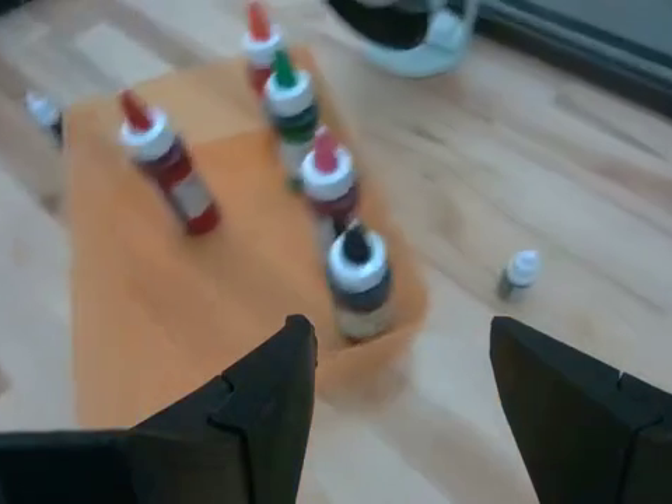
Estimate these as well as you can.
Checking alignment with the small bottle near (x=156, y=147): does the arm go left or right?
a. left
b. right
a

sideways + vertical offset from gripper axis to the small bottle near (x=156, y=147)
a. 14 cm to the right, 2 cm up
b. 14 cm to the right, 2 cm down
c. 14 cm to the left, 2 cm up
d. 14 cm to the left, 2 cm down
c

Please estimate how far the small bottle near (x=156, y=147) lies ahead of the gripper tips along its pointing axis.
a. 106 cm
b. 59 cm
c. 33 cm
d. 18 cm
d

